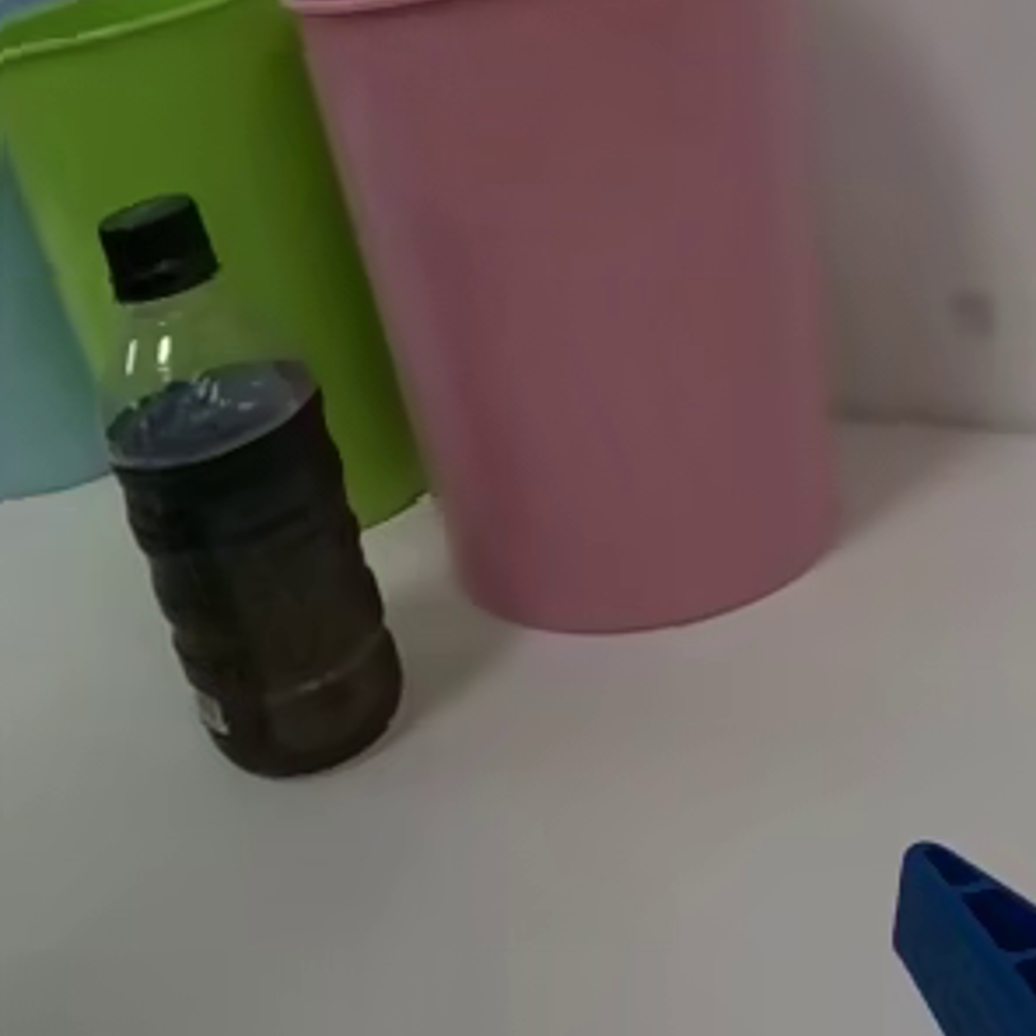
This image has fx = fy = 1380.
**For a two-finger grasp, how wide is the bottle? (Unit: inches) Tell me briefly.**
The true width of the bottle is 2.5 inches.

**The bottle or the green bin at pixel (211, 85), farther from camera? Use a full sentence.**
Given the bottle and the green bin at pixel (211, 85), the farther one from the lens is the green bin.

**Let me know the length of the bottle. (Unit: inches) Use a full sentence.**
From one end to the other, the bottle is roughly 7.2 inches.

